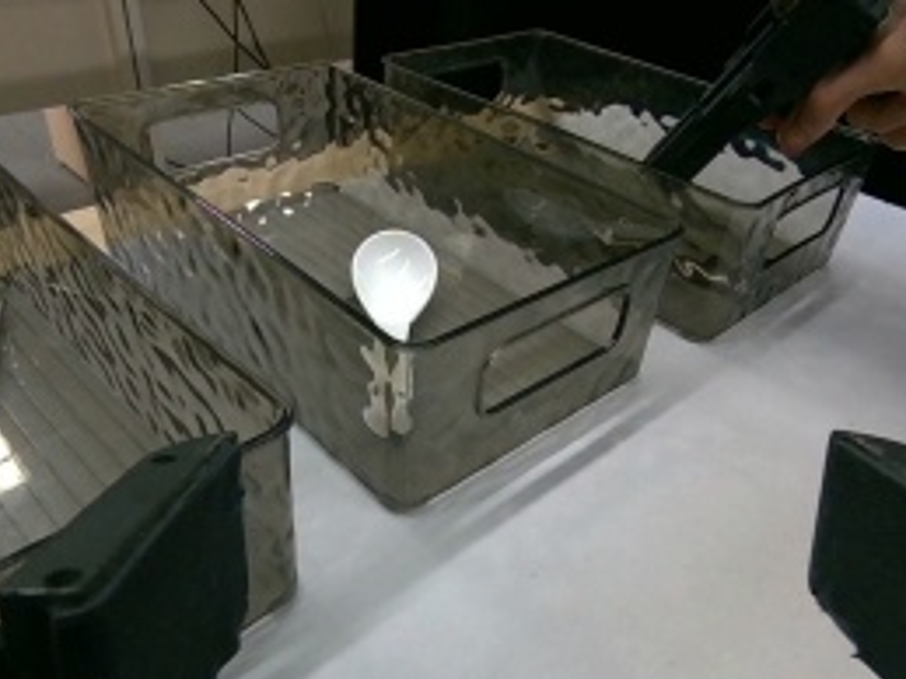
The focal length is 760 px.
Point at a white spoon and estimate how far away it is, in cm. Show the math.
Pixel: (393, 253)
Edge pixels: (355, 259), (429, 299)
Apparent size = √((429 - 355)² + (299 - 259)²) = 84 px
Actual size ≈ 4.3 cm
Distance = focal length · actual size / apparent size = 760 · 4.3 / 84 = 38.9 cm
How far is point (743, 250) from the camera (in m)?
0.35
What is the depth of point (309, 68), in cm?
43.9
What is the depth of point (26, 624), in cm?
6.2
